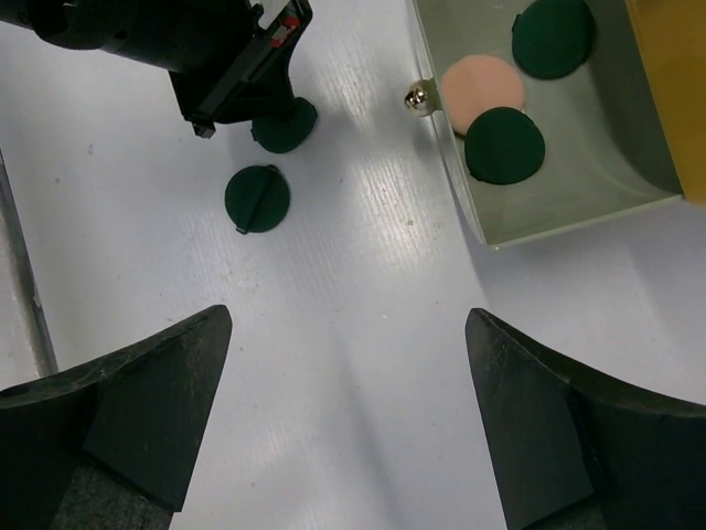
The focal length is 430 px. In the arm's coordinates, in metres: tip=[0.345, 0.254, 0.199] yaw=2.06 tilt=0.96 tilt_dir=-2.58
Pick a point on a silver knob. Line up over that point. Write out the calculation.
Silver knob: at (420, 99)
Where the gripper would land: (382, 308)
Gap right in the image ≈ 0.029 m
Gap up in the image ≈ 0.131 m
Image right, in the arm's axes = (cos(yaw), sin(yaw)) = (cos(2.06), sin(2.06)) = (-0.470, 0.883)
Image up, in the arm's axes = (-sin(yaw), cos(yaw)) = (-0.883, -0.470)
Move = gap right × image right + gap up × image up = 0.029 × (-0.470, 0.883) + 0.131 × (-0.883, -0.470) = (-0.129, -0.036) m
New position = tip + move = (0.345, 0.254) + (-0.129, -0.036) = (0.216, 0.218) m
Length of the move = √((-0.129)² + (-0.036)²) = 0.134 m
Lined up already (within 0.02 m)? 0.134 ≥ 0.02, so no
